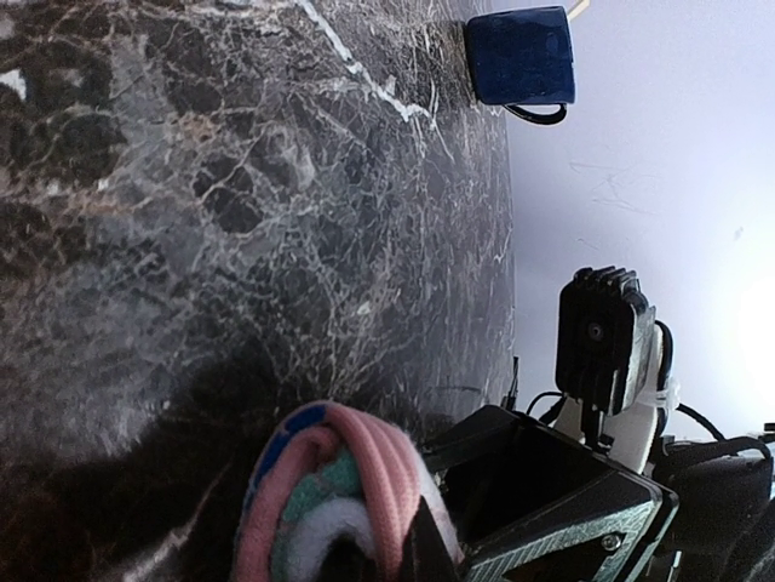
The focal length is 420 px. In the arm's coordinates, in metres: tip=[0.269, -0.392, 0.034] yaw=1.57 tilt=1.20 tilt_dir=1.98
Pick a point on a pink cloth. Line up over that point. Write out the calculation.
Pink cloth: pixel (383, 451)
Going straight down, the gripper lands at: (302, 493)
Offset right in the image ≈ -0.016 m (measured in the arm's xy plane; from this camera angle, the point appears right of the landing spot)
Offset up in the image ≈ 0.025 m
Image right, in the arm's axes = (cos(yaw), sin(yaw)) = (cos(1.57), sin(1.57)) = (0.001, 1.000)
Image up, in the arm's axes = (-sin(yaw), cos(yaw)) = (-1.000, 0.001)
Move = offset right × image right + offset up × image up = -0.016 × (0.001, 1.000) + 0.025 × (-1.000, 0.001) = (-0.025, -0.016) m
Target = tip + move = (0.269, -0.392) + (-0.025, -0.016) = (0.244, -0.408) m
Distance to move = √((-0.025)² + (-0.016)²) = 0.030 m
Lined up already (within 0.02 m)? 0.030 ≥ 0.02, so no
